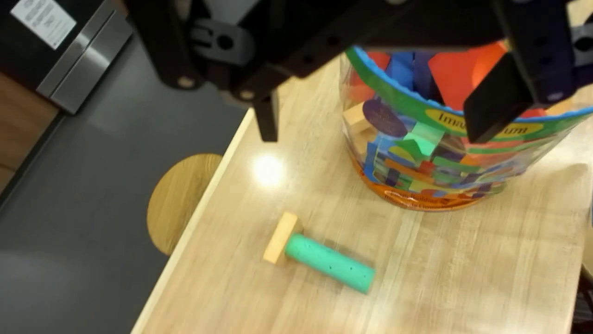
> How far is the spot at (435, 221) from where the picture was taken?
A: 14 cm B: 37 cm C: 23 cm D: 60 cm
B
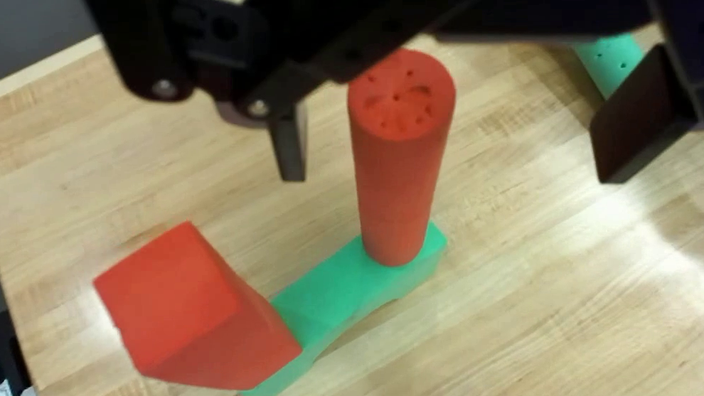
> How far is the spot at (449, 209) from where the picture was taken?
A: 6 cm B: 28 cm C: 17 cm D: 10 cm
B
